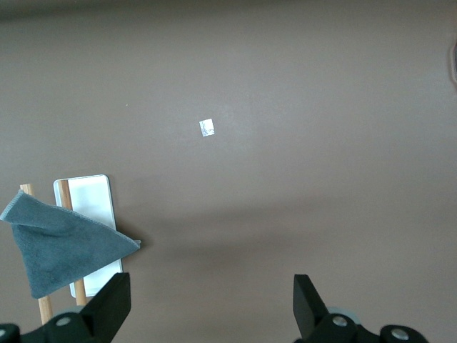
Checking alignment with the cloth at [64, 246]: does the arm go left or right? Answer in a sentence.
With the gripper as reference, the cloth at [64, 246] sits to the left.
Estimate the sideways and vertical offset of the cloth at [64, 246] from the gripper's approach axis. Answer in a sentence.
It's 24.9 cm to the left and 7.2 cm down in the gripper's frame.
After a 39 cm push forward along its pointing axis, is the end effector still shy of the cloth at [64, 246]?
Nope.
